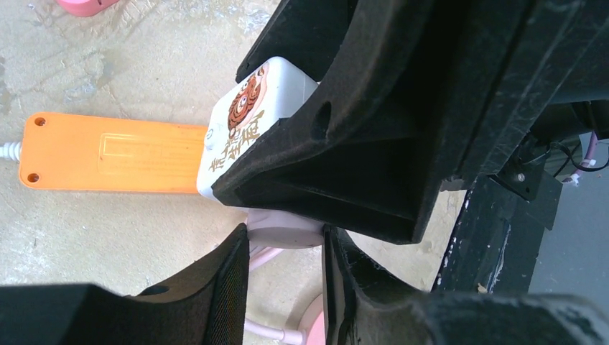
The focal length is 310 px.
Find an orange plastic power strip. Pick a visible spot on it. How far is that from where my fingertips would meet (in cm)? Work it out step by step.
Where the fingertips would meet: at (292, 226), depth ≈ 14.8 cm
Orange plastic power strip: at (85, 152), depth ≈ 20.0 cm
Ahead = object depth - fingertip depth = 20.0 - 14.8 = 5.2 cm
Right of the fingertips ≈ -13.9 cm
Down from the fingertips ≈ -3.9 cm
Distance = √(ahead² + right² + down²) = √(5.2² + (-13.9)² + (-3.9)²) = 15.3 cm
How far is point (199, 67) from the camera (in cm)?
26.4
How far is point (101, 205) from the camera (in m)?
0.226
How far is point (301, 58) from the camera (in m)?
0.139
